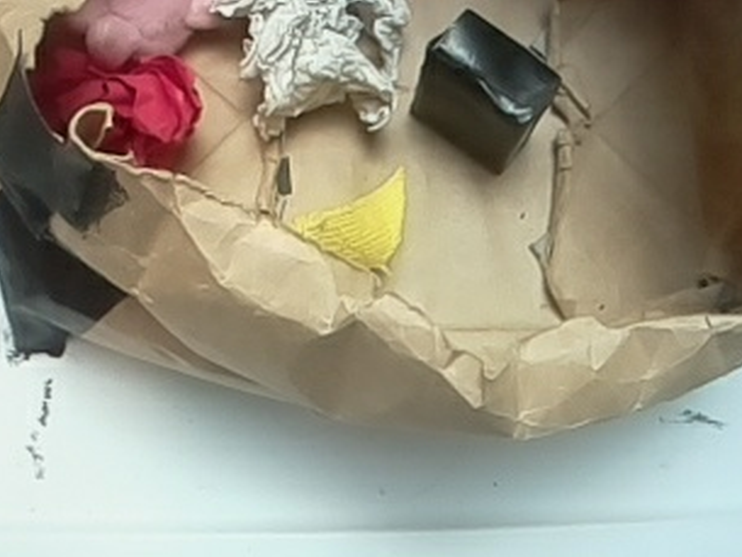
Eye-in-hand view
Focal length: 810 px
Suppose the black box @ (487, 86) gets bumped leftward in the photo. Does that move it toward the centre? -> yes
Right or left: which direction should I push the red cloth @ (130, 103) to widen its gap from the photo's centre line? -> left
